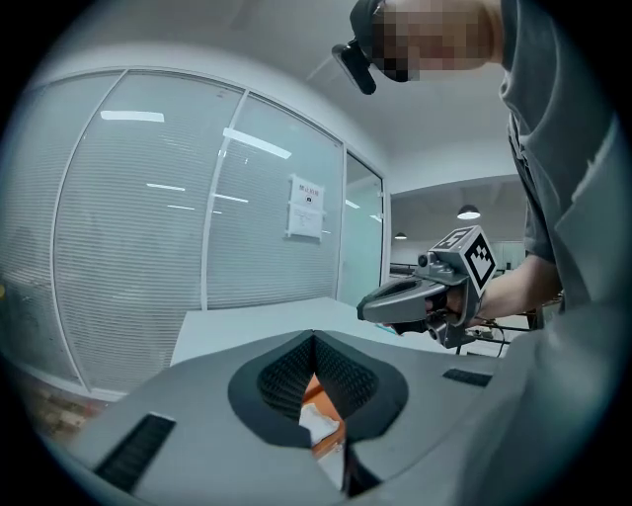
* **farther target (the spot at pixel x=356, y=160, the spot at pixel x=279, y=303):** The spot at pixel x=356, y=160.
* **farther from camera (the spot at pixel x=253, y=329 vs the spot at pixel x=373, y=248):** The spot at pixel x=373, y=248.
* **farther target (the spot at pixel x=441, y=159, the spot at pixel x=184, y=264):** The spot at pixel x=441, y=159.
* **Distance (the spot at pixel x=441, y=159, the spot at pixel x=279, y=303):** 2.8 meters.
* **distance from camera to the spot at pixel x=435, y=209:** 4.2 meters.
